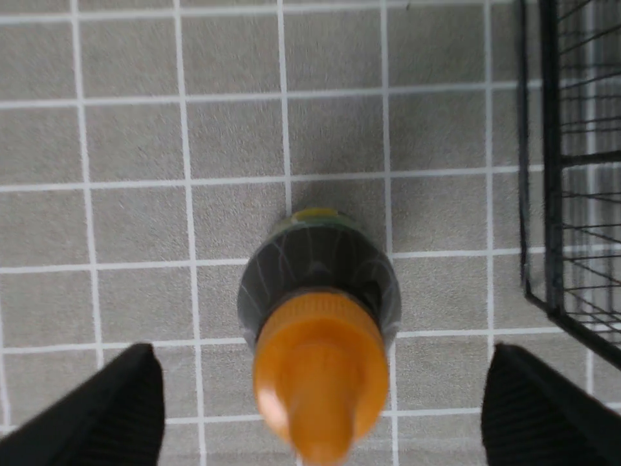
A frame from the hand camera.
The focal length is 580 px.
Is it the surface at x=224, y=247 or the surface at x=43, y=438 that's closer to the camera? the surface at x=43, y=438
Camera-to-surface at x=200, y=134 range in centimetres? 28.5 centimeters
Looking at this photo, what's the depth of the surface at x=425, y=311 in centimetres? 28.7 centimeters
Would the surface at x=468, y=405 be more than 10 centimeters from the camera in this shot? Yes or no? yes
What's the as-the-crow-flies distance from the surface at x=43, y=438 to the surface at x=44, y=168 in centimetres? 23.5 centimeters
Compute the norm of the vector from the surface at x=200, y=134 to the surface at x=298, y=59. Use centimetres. 6.0 centimeters
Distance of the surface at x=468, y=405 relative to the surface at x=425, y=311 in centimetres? 5.1 centimeters
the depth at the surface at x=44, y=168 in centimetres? 28.7 centimeters
